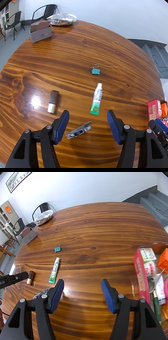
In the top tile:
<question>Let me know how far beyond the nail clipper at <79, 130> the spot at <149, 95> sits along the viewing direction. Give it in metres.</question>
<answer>0.135 m</answer>
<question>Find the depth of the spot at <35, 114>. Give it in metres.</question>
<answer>0.174 m</answer>
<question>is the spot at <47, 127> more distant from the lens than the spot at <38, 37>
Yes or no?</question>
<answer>No</answer>
